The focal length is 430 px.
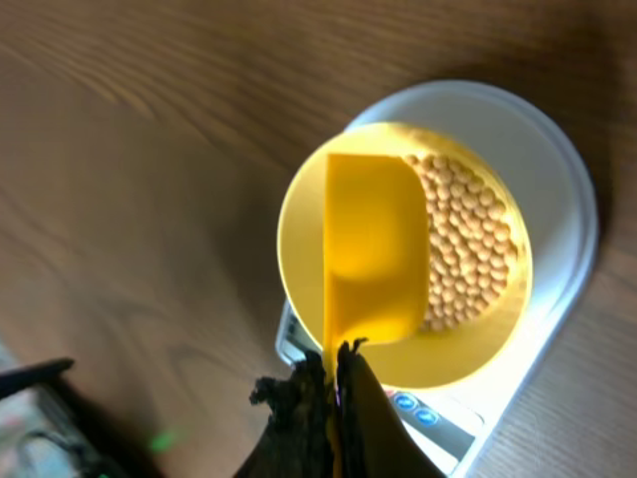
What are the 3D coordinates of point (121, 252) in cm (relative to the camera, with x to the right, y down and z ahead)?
(-20.7, 1.5, 45.2)

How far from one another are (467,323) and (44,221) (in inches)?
21.10

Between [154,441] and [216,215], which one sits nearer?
[216,215]

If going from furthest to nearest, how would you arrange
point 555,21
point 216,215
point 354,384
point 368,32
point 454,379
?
point 216,215 > point 368,32 > point 555,21 > point 454,379 > point 354,384

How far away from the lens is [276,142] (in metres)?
0.317

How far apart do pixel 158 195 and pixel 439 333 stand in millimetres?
294

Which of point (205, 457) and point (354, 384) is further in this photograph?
point (205, 457)

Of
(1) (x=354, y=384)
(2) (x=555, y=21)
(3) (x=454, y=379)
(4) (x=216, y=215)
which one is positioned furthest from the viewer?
(4) (x=216, y=215)

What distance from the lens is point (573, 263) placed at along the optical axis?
19.2 cm

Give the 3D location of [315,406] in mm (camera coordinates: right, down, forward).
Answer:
(-1, 29, 75)

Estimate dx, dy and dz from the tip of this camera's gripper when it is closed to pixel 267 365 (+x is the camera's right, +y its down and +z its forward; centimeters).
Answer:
(-4.2, 7.0, 26.2)

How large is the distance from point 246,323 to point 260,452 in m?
0.307

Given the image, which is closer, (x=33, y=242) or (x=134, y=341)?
(x=134, y=341)

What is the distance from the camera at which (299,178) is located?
20.7cm

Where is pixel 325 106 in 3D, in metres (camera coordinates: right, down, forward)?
(0.005, -0.089, 0.289)

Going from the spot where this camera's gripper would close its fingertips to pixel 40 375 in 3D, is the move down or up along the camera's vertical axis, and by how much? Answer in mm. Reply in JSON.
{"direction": "down", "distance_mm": 43}

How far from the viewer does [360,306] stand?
103 millimetres

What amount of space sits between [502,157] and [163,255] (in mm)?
325

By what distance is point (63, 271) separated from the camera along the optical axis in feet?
1.737

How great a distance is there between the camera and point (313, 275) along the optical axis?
229 millimetres

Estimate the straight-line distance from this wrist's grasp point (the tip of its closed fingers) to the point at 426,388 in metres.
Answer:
0.107

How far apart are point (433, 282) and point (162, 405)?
1.177 ft

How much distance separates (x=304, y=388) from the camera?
3.24 inches

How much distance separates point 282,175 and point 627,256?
0.216 meters

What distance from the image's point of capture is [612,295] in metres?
0.214

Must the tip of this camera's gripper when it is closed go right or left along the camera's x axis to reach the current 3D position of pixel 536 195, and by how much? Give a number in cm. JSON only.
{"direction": "right", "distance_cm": 9.5}

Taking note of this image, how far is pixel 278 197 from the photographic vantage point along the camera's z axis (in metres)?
0.324
